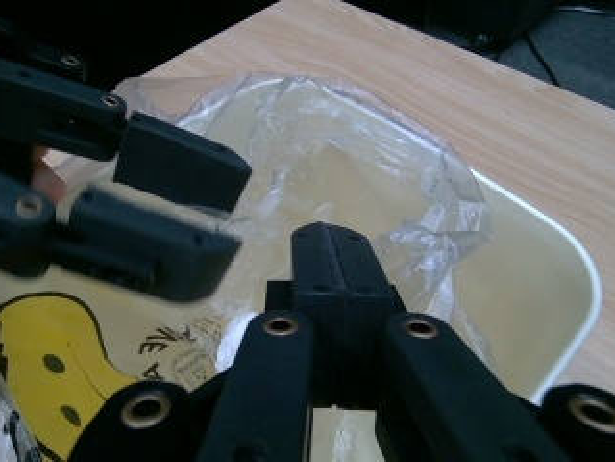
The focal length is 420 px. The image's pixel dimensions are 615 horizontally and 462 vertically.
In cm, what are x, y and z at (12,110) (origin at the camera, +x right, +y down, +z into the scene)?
(-8.7, -3.5, 11.8)

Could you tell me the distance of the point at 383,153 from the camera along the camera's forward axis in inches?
6.77

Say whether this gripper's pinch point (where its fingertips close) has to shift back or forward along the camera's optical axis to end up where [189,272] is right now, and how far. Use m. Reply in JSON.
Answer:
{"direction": "back", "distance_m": 0.028}

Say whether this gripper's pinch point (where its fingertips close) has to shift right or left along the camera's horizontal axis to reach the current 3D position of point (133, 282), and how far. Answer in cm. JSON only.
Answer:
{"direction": "left", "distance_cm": 4.0}

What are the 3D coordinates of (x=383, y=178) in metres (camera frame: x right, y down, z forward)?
(0.031, -0.022, 0.175)

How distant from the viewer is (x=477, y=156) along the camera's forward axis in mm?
345

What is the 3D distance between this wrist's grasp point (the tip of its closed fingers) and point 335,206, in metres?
0.08

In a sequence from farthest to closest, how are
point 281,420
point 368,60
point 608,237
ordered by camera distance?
point 368,60, point 608,237, point 281,420

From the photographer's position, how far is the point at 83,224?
7.6 centimetres

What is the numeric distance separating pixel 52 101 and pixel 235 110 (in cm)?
7.8

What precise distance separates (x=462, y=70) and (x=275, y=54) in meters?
0.20

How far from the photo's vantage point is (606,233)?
29.3 cm

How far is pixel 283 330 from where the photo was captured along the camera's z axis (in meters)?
0.07

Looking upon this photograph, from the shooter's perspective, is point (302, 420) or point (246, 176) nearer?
point (302, 420)

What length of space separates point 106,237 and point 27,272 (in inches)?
0.58

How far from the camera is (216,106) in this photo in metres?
0.18

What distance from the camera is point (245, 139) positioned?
0.19 metres

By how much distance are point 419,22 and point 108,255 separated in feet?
4.91

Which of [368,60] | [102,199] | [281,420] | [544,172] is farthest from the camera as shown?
[368,60]

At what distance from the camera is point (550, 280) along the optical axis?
0.26m

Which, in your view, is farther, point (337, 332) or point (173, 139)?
point (173, 139)

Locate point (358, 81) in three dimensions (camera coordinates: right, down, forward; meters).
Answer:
(0.050, -0.148, 0.418)

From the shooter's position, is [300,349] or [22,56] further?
[22,56]

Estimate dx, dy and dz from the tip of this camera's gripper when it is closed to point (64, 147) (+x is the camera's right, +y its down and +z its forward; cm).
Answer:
(-8.2, -3.3, 1.7)

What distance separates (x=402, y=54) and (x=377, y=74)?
4.1cm

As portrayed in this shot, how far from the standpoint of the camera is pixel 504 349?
9.94 inches

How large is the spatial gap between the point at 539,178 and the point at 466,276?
0.363ft
